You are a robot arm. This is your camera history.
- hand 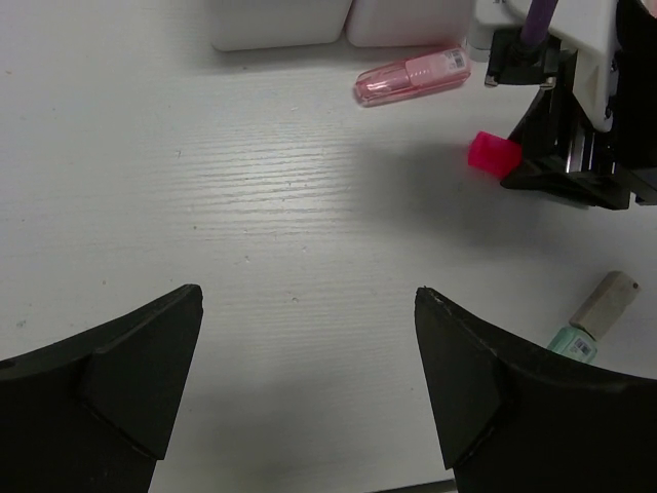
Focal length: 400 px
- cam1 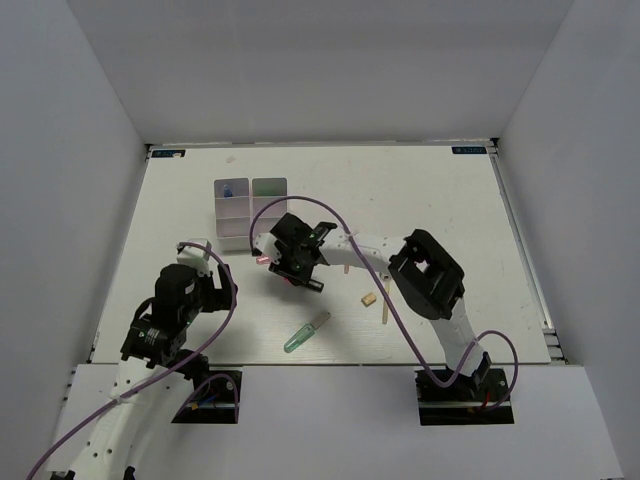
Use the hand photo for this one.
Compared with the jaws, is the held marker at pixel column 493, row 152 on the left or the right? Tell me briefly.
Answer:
Right.
